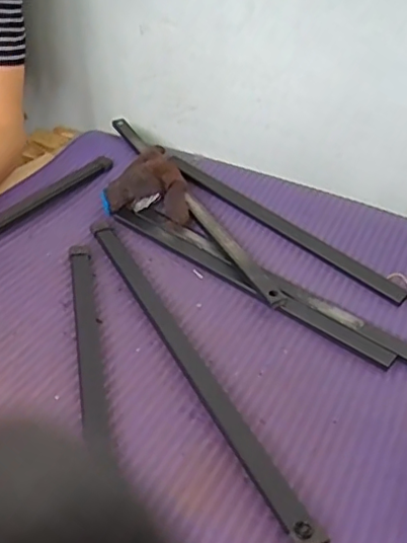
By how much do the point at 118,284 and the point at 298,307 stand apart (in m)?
0.20

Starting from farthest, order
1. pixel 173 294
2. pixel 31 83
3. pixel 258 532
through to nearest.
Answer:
pixel 31 83, pixel 173 294, pixel 258 532

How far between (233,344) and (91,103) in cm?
63.1

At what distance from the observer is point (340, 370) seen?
1.965 ft

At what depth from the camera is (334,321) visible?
638mm

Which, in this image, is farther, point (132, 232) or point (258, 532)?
point (132, 232)

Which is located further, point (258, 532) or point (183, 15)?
point (183, 15)

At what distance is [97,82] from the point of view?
1.03m

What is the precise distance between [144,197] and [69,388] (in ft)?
1.04

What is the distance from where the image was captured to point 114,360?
1.878 ft

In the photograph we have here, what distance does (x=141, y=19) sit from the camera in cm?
92.7

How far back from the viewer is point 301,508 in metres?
0.44

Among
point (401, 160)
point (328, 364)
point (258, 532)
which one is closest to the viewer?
point (258, 532)

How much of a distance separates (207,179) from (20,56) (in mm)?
320

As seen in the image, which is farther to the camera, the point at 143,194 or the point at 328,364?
the point at 143,194

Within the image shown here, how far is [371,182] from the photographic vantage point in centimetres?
89.4

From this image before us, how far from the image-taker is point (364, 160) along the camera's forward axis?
34.29 inches

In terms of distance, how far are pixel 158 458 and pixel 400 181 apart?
572mm

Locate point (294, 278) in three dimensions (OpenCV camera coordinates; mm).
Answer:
(114, 9, 762)

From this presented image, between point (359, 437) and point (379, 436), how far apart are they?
1.7cm

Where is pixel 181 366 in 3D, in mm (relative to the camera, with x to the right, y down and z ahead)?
(-21, 89, 559)

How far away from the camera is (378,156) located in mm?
852

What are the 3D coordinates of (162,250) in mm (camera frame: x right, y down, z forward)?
(-50, -25, 730)
